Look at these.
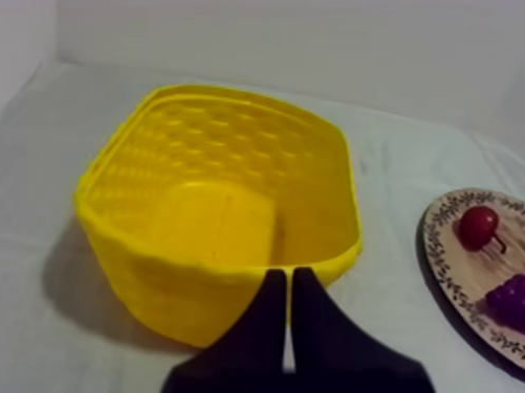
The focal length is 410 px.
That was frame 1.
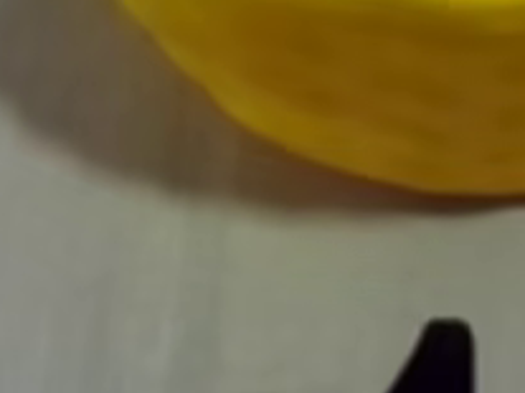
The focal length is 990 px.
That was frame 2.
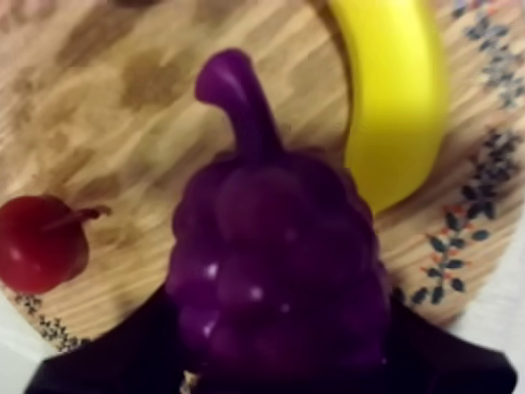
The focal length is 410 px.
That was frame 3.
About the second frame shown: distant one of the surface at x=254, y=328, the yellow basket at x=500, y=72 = the surface at x=254, y=328
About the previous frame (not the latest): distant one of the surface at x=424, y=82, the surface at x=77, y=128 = the surface at x=77, y=128
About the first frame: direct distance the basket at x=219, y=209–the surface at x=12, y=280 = 22.4 cm
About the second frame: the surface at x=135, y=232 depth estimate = 27.0 cm
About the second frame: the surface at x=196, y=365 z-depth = 25.3 cm
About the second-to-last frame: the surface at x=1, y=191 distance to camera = 28.1 cm
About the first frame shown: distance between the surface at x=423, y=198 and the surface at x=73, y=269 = 43.6 cm
